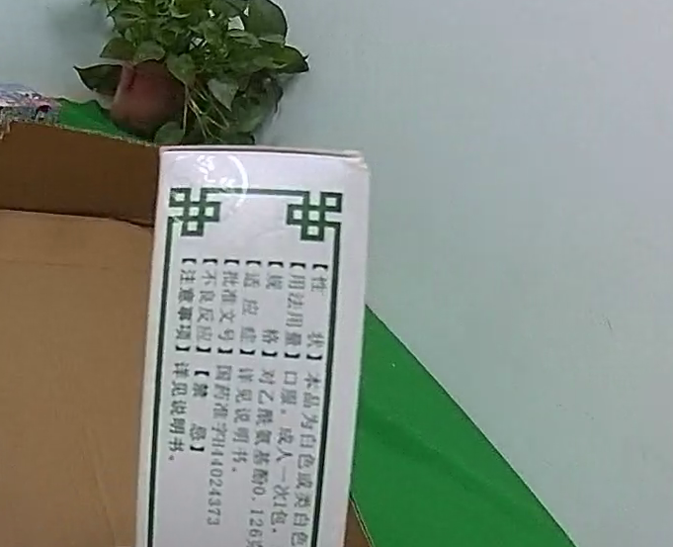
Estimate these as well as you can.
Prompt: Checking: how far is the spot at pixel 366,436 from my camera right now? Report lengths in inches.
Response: about 21.8 in

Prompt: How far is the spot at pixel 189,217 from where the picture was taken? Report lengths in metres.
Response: about 0.094 m

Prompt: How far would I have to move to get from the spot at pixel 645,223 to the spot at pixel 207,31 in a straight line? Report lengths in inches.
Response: about 28.4 in

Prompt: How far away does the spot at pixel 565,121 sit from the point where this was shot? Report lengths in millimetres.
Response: about 677 mm

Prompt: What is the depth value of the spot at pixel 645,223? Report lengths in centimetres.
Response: about 59.8 cm

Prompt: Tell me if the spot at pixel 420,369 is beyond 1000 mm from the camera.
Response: nope

